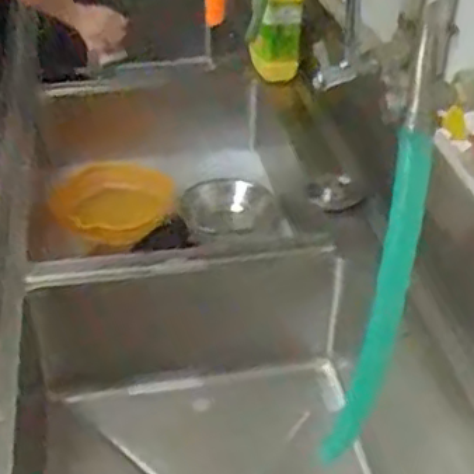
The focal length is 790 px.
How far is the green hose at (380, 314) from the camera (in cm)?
61.9
